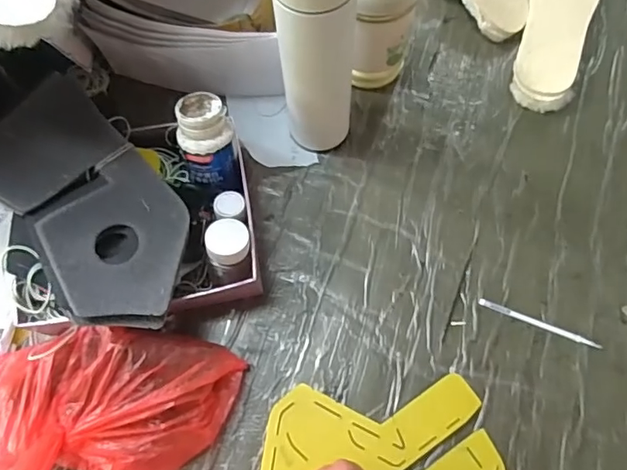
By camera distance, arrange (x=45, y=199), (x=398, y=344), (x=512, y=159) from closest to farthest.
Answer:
(x=45, y=199), (x=398, y=344), (x=512, y=159)

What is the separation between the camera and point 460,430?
17.04 inches

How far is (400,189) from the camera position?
0.509m

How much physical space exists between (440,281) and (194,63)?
0.329m

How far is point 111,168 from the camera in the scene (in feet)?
1.418

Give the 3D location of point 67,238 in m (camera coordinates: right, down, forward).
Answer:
(-0.194, 0.002, 0.397)

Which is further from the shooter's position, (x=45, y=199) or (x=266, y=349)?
(x=266, y=349)

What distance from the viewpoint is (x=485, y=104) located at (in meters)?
0.538

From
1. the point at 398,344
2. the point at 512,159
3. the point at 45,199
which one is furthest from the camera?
the point at 512,159

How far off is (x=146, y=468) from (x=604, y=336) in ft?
1.337

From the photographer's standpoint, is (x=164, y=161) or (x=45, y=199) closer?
(x=45, y=199)

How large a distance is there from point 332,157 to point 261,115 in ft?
0.304

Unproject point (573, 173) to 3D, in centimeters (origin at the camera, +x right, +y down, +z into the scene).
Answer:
(26.8, -6.4, 50.5)

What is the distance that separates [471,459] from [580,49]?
0.428 meters

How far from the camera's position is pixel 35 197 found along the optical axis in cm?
40.4

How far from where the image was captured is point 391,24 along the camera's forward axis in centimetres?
46.0

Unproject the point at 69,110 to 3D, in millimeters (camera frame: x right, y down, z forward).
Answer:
(-207, -106, 417)

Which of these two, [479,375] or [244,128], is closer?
[479,375]

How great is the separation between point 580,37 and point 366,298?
1.224 ft

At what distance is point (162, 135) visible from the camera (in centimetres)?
47.9

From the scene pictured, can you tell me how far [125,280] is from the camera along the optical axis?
0.397 metres

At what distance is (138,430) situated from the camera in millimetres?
403

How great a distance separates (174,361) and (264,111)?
0.278 meters
